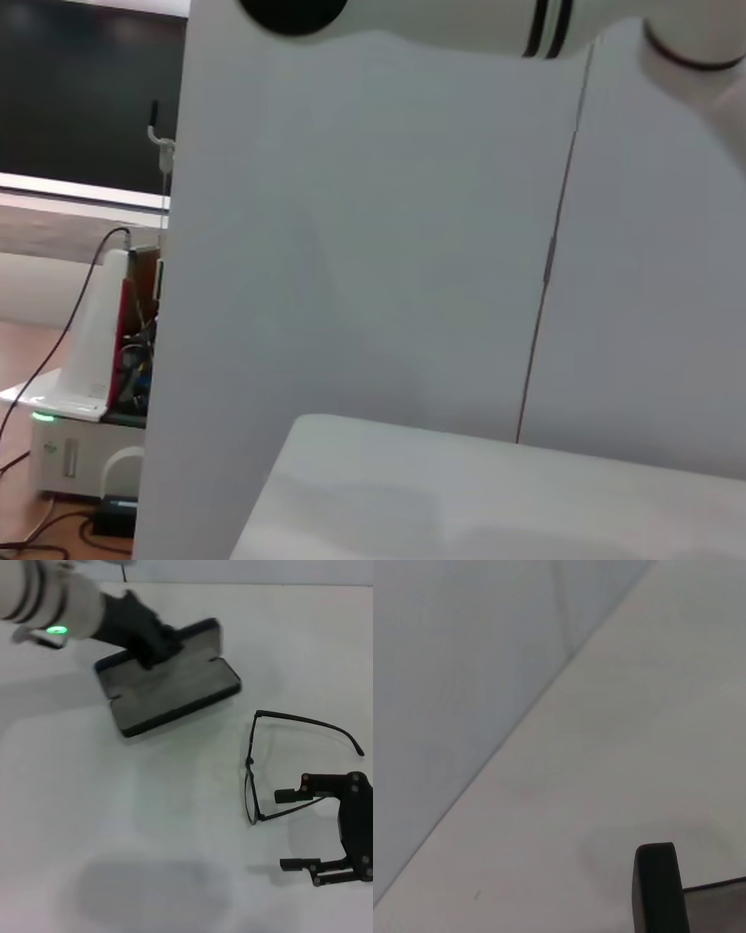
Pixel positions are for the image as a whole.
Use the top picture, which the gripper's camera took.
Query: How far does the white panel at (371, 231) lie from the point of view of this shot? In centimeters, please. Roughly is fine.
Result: 71 centimetres
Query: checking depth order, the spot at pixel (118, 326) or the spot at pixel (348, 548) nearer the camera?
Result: The spot at pixel (348, 548)
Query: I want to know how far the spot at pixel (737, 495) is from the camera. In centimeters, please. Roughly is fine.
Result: 67 centimetres
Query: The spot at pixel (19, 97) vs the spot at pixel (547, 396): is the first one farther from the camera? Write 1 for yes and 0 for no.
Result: 1
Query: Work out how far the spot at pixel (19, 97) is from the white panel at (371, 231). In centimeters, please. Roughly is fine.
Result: 407 centimetres
